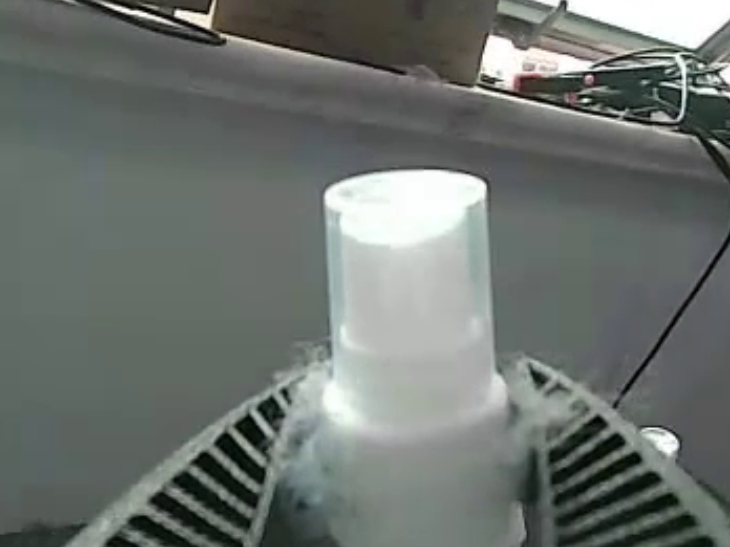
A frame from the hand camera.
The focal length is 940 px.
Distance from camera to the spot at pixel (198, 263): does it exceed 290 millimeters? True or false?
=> true
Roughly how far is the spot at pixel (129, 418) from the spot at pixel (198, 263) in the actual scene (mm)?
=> around 90 millimeters
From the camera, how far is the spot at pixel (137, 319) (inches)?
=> around 19.7 inches
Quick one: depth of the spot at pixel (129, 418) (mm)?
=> around 512 millimeters
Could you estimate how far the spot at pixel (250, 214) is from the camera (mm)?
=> around 519 millimeters
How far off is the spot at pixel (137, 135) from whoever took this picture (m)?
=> around 0.474 meters
